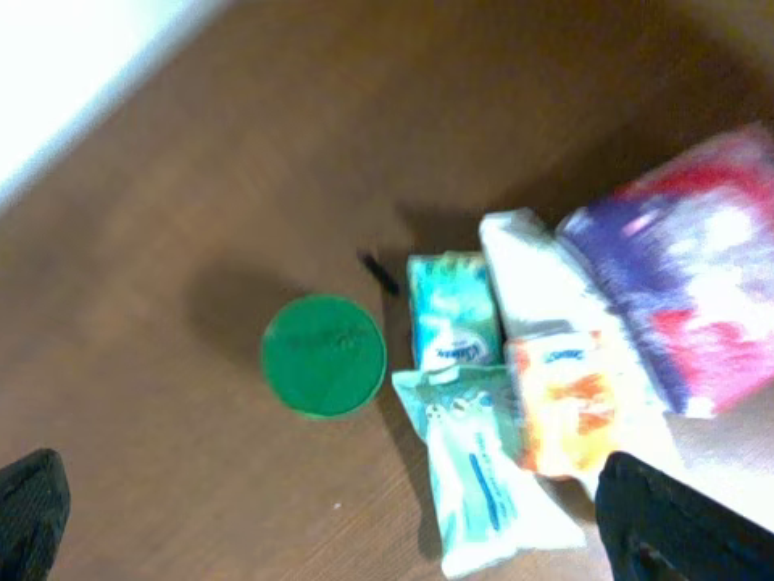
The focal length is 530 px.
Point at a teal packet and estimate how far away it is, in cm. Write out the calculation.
Pixel: (457, 338)
Opposite edges: (450, 252), (459, 361)
Span in the image = √((459 − 450)² + (361 − 252)²) = 109 px
Physical span ≈ 6.8 cm
Distance from the camera = focal length × physical span / span in the image = 530 × 6.8 / 109 = 33.1 cm
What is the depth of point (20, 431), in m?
0.361
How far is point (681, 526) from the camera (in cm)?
7.2
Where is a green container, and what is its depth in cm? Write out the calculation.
Pixel: (324, 354)
Opposite edges: (262, 356), (386, 356)
Span in the image = 386 − 262 = 124 px
Physical span ≈ 6.4 cm
Distance from the camera = focal length × physical span / span in the image = 530 × 6.4 / 124 = 27.4 cm
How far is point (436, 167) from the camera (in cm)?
36.4
